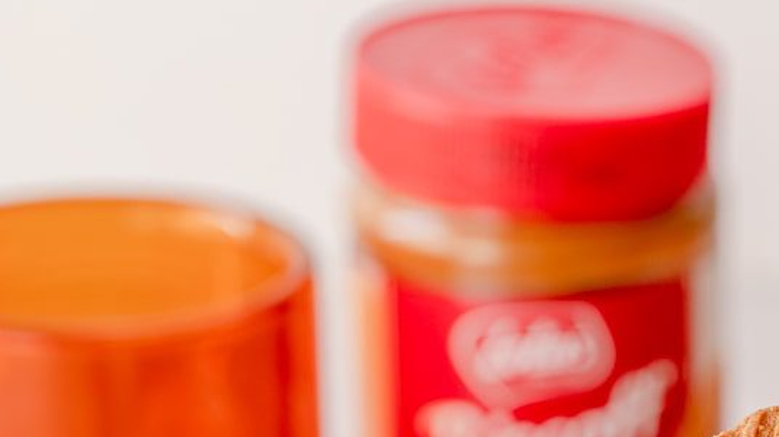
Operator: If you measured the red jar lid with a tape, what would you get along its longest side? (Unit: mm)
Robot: roughly 67 millimeters
